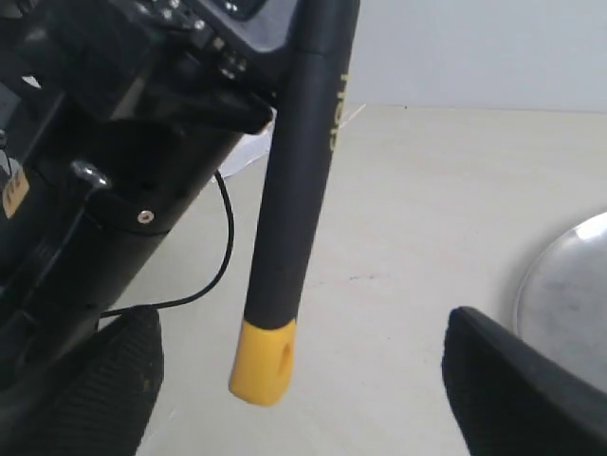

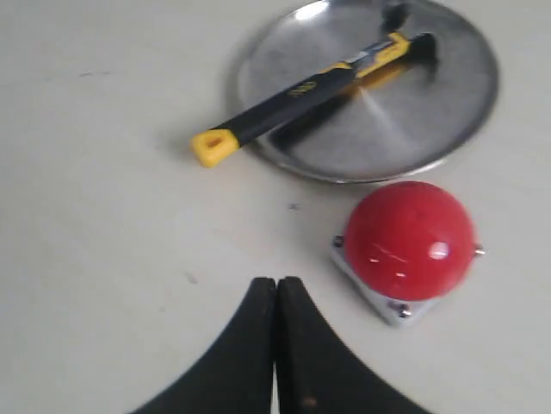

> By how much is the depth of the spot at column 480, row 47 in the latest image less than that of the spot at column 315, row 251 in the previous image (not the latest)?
24.8 cm.
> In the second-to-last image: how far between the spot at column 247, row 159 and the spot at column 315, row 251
46.6 cm.
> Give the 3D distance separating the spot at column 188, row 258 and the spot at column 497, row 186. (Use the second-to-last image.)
56.2 cm.
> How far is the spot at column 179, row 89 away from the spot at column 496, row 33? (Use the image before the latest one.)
58.2 cm.
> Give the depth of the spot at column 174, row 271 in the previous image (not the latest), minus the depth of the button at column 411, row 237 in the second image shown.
61.7 cm.
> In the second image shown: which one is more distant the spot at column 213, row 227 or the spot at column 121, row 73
The spot at column 121, row 73.
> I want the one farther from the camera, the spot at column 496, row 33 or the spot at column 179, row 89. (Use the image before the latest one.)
The spot at column 496, row 33.
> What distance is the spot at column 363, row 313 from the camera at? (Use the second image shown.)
32.4 cm.
